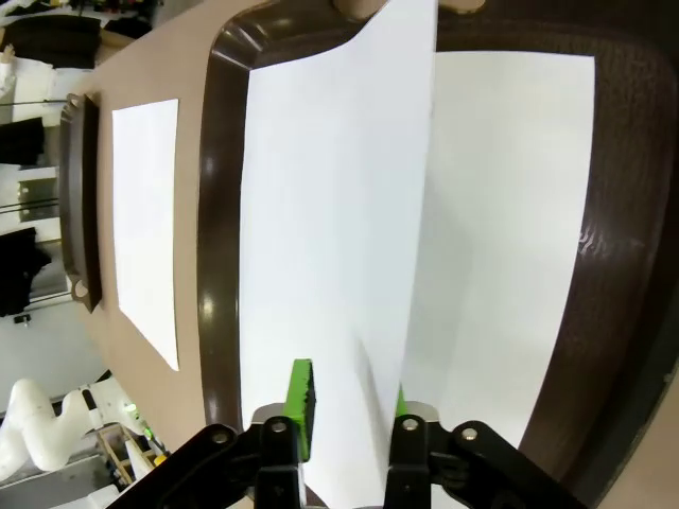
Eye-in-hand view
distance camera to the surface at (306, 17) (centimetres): 18.3
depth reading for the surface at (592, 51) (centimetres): 10.8
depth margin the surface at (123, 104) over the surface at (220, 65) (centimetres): 19.2
